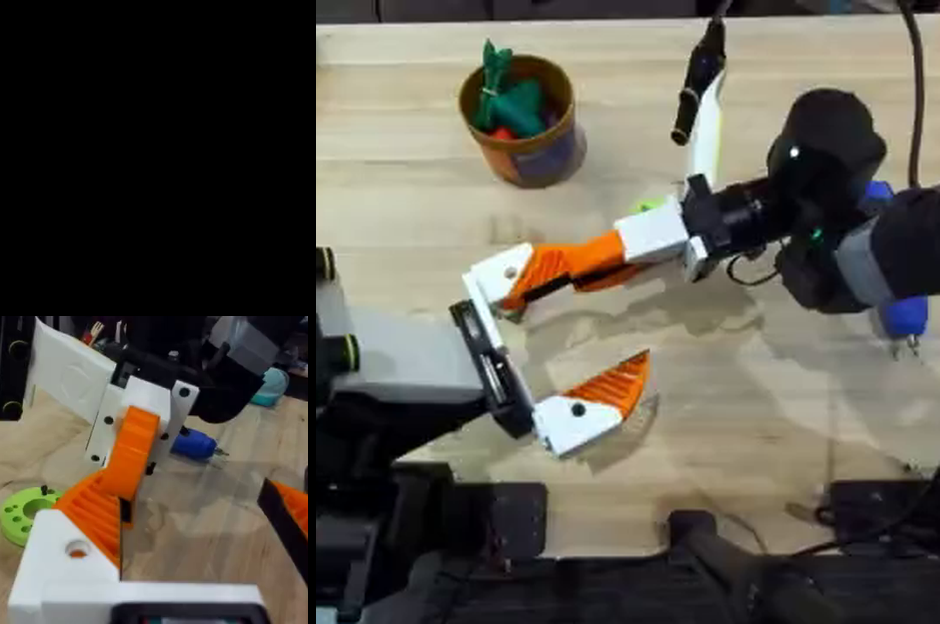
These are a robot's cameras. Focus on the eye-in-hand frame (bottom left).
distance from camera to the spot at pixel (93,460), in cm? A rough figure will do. 27 cm
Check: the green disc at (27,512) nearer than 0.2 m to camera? no
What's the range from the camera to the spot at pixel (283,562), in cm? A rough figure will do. 39 cm
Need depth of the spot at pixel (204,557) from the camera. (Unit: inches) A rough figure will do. 15 in
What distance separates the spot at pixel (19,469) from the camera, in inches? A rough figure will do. 17 in
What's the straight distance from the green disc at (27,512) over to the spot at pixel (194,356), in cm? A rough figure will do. 25 cm
